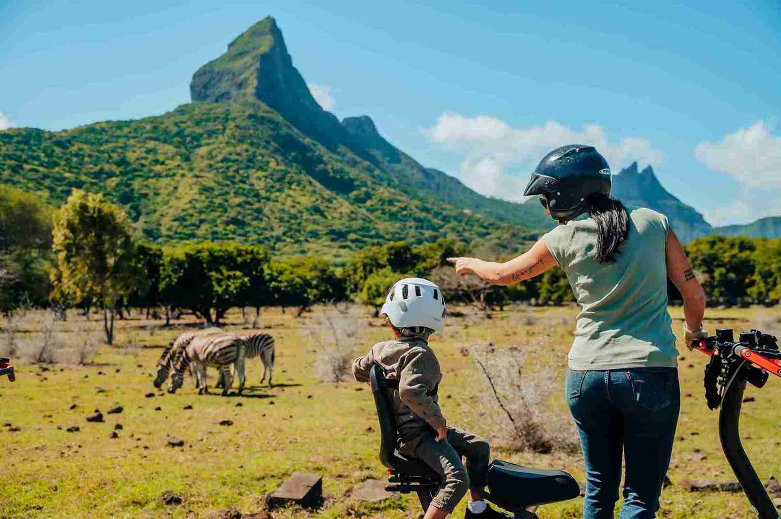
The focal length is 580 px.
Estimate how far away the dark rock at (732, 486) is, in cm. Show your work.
Edges: (719, 485), (741, 487)
True size: about 28.2 cm
Apparent size = sqrt((741 - 719)^2 + (487 - 485)^2) = 22 px
Distance = focal length * true size / apparent size = 580 * 28.2 / 22 = 743.5 cm
